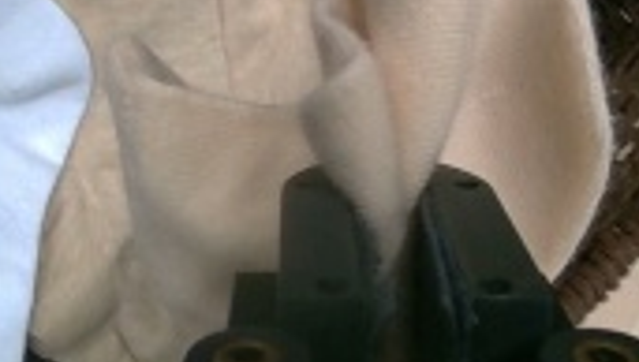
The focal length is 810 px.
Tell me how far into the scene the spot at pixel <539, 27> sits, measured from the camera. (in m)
0.118 m

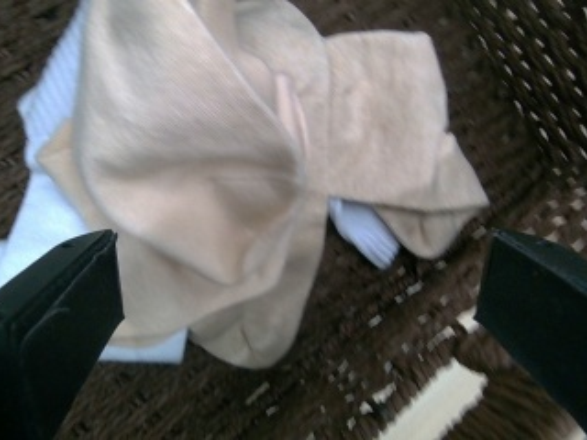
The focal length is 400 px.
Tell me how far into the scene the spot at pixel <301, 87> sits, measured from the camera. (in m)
0.171 m

